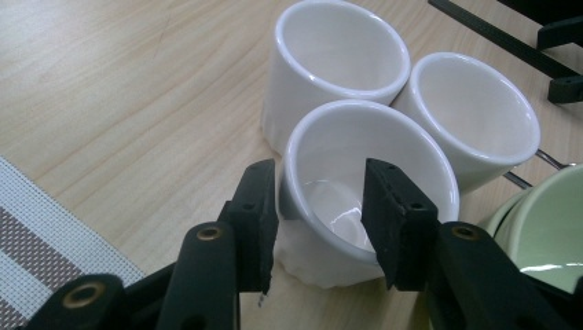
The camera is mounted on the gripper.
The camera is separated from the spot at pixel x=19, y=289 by 4.7 in.
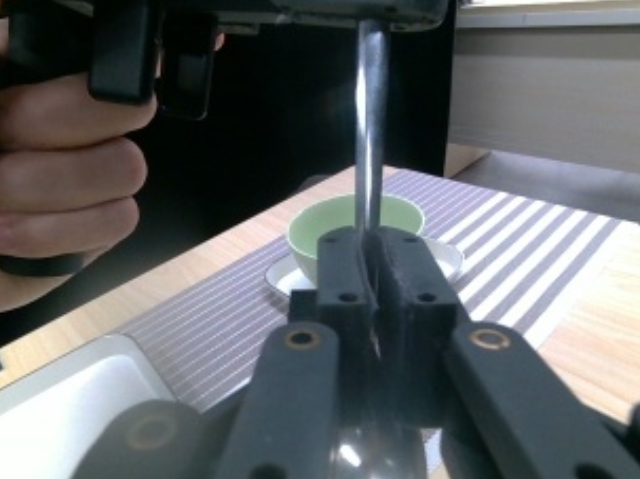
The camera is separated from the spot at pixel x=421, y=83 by 51.9 in.
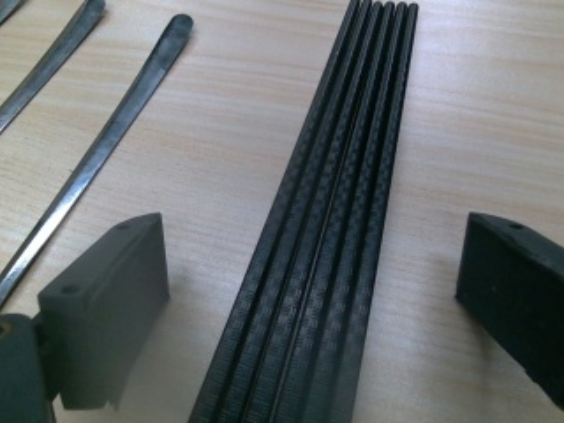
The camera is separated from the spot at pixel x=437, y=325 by 3.9 in.
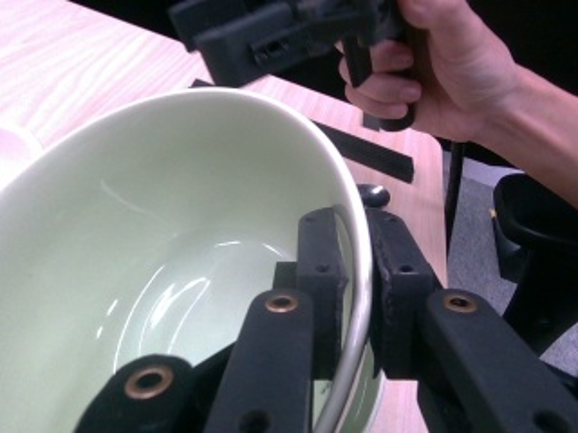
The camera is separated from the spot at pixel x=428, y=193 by 14.8 in.
